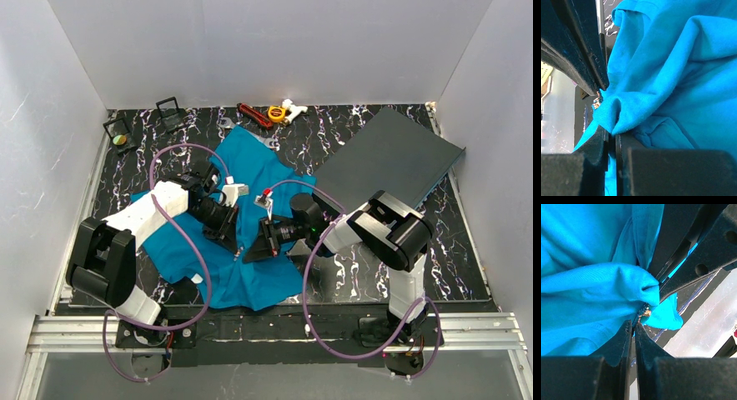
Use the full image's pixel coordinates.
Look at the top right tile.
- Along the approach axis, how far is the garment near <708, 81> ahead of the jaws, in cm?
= 1.0
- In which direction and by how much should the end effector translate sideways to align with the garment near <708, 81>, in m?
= right 0.076
